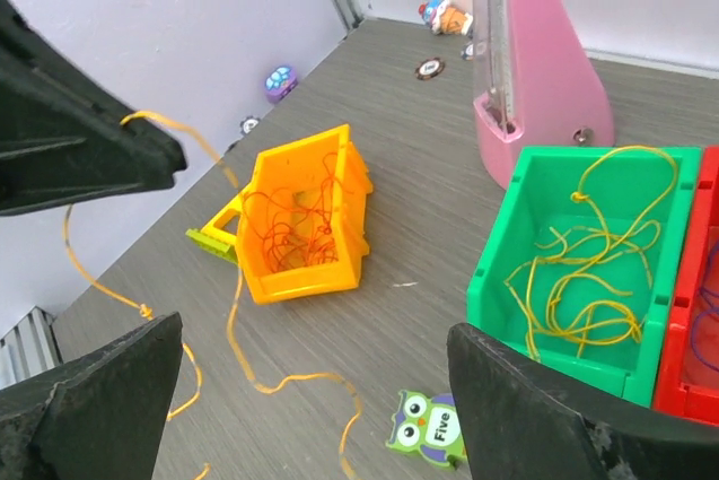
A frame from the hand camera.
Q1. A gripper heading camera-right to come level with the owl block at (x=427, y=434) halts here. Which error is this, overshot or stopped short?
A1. stopped short

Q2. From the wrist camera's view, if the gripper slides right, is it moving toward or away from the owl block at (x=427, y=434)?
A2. toward

